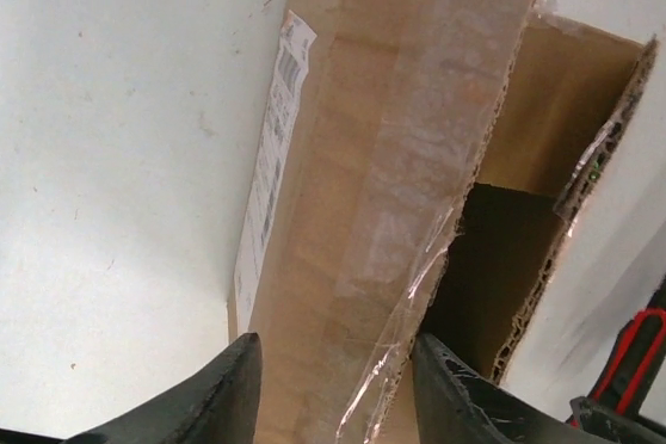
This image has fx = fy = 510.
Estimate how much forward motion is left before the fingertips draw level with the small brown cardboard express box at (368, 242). Around 1cm.
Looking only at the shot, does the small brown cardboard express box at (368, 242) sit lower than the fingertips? No.
